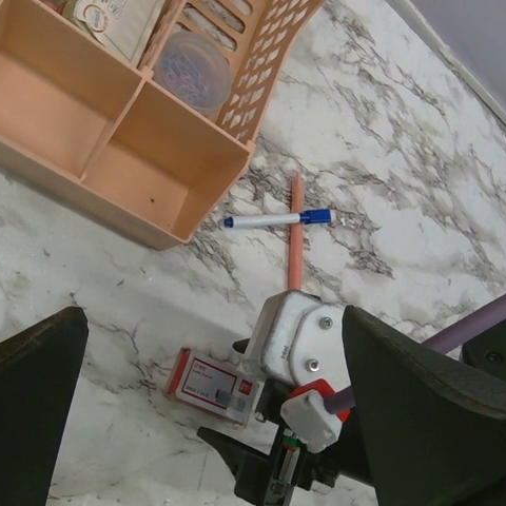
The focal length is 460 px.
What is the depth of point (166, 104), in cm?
28.3
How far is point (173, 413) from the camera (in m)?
0.34
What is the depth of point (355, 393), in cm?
13.2
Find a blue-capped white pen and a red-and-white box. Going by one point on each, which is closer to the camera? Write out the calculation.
Blue-capped white pen: at (313, 216), depth ≈ 41.7 cm
Red-and-white box: at (207, 384), depth ≈ 34.5 cm
Comparison: 34.5 < 41.7
Closer: red-and-white box
